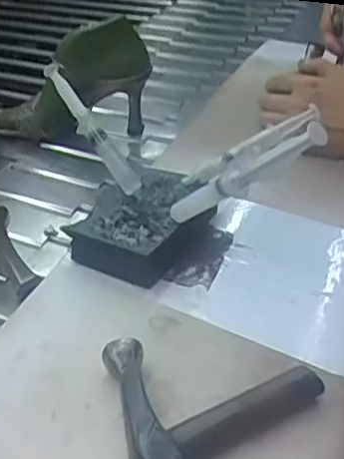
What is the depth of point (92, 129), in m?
0.58
